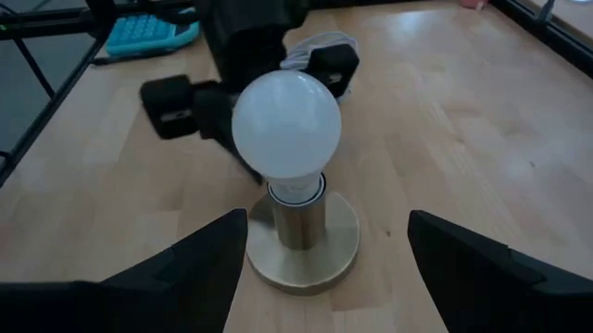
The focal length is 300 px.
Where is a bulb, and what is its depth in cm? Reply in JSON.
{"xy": [284, 125], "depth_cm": 14.3}
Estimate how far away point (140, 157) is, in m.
0.344
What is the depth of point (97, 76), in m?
0.468
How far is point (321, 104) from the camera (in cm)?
14.7
